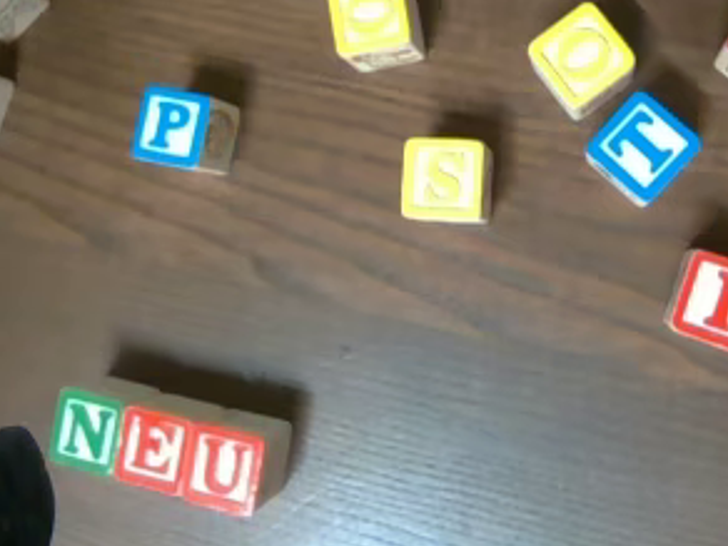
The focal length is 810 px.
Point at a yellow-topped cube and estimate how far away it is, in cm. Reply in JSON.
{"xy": [579, 56], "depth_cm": 29.7}
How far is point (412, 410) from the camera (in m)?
0.327
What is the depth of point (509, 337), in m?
0.321
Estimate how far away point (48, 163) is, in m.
0.371
